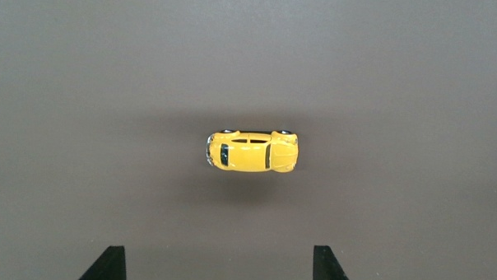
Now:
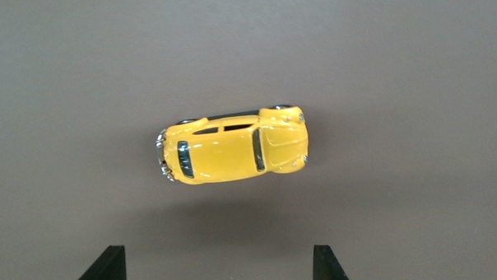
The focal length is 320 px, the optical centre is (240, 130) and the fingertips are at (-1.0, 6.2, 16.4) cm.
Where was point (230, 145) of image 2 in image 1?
[252, 151]
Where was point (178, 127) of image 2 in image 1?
[222, 134]
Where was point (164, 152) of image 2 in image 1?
[211, 148]
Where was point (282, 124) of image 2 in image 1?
[284, 144]
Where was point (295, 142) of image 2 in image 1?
[290, 155]
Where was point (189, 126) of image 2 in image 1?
[228, 135]
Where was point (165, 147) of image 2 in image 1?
[212, 144]
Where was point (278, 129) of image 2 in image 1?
[281, 146]
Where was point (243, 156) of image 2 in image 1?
[259, 159]
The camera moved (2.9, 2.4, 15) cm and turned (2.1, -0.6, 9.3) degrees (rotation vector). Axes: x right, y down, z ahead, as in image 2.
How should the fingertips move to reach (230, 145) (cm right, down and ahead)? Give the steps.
In image 1: (252, 151)
Lens distortion: small
Without the rotation = (252, 151) rotated by (-2.1, 0.6, -9.3) degrees = (260, 160)
Shift in x = 260 − 230 = 30 px
Pixels from centre = 260 − 240 = 20 px
Depth = (focal length × move right − pixels from centre × move ahead) / shift = (320 × 2.9 − 20 × 15) / 30 = (928 − 300) / 30 = 628 / 30 = 20.9 cm
Right of the camera = (x − centre x) × depth / focal length = (230 − 240) × 20.9 / 320 = -0.7 cm
Down from the camera = (y − centre y) × depth / focal length = (145 − 130) × 20.9 / 320 = 1.0 cm
From the fingertips = (right, down, depth) − fingertips = (-0.7, 1.0, 20.9) − (-1.0, 6.2, 16.4) = (0.3, -5.2, 4.5) cm
Between the fingers? no
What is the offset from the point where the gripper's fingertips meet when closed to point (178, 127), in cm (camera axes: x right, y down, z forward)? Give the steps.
In image 1: (222, 134)
Lens distortion: small
Without the rotation = (222, 134) rotated by (-2.1, 0.6, -9.3) degrees = (227, 148)
Shift in x = 227 − 178 = 49 px
Pixels from centre = 227 − 240 = -13 px
Depth = (focal length × move right − pixels from centre × move ahead) / shift = (320 × 2.9 − (-13) × 15) / 49 = (928 − (-195)) / 49 = 1123 / 49 = 22.9 cm
Right of the camera = (x − centre x) × depth / focal length = (178 − 240) × 22.9 / 320 = -4.4 cm
Down from the camera = (y − centre y) × depth / focal length = (127 − 130) × 22.9 / 320 = -0.2 cm
From the fingertips = (right, down, depth) − fingertips = (-4.4, -0.2, 22.9) − (-1.0, 6.2, 16.4) = (-3.4, -6.4, 6.5) cm
Between the fingers? no
